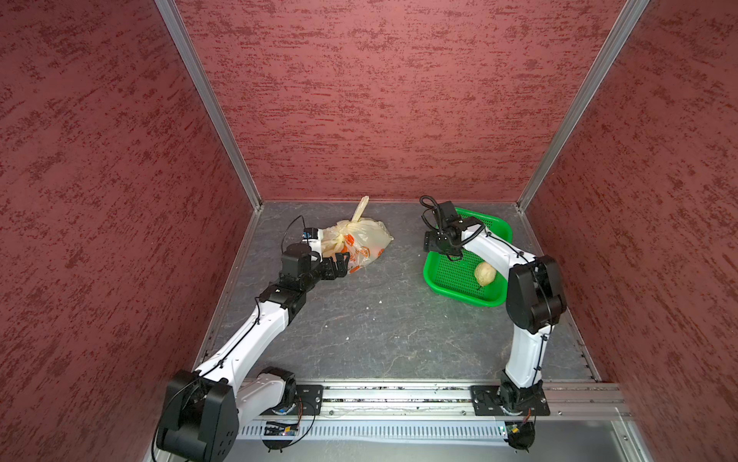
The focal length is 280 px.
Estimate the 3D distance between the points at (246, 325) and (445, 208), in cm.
56.2
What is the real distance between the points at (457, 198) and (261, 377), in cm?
101.0
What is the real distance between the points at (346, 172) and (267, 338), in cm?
76.2
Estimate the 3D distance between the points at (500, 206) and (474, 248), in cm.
66.7
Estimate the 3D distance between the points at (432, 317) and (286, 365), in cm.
47.1
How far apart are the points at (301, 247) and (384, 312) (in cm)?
40.5
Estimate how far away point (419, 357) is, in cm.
83.2
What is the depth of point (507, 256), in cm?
57.3
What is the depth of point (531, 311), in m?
0.53
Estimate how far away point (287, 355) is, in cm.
83.1
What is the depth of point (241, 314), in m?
0.91
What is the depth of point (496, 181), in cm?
117.7
